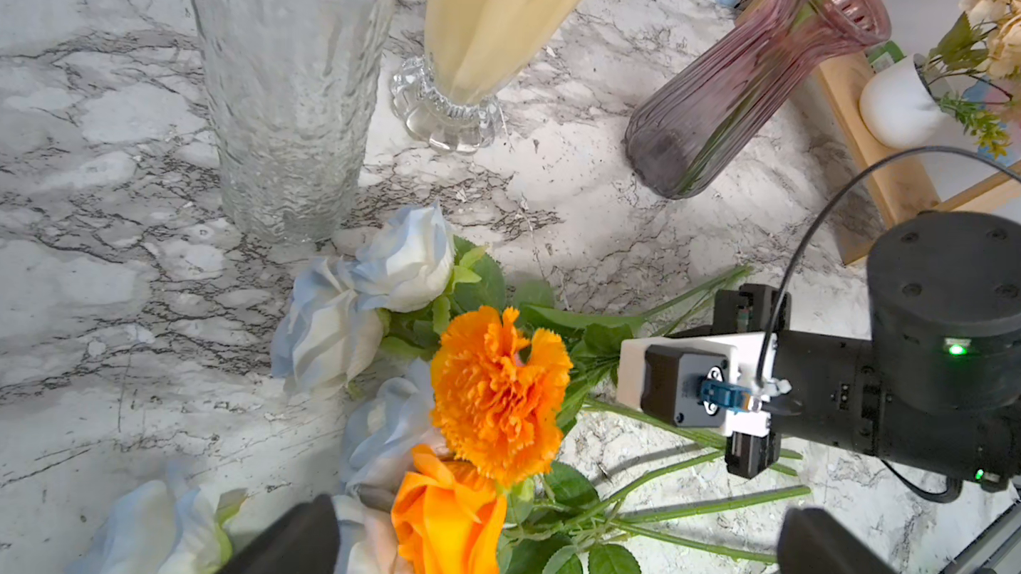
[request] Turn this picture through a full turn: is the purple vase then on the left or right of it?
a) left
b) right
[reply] b)
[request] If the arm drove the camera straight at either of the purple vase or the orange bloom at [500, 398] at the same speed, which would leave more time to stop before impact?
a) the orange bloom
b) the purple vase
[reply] b)
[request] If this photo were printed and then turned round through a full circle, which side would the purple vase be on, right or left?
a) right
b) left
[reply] a)
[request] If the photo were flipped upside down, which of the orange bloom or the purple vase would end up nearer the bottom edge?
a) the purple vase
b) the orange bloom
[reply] a)
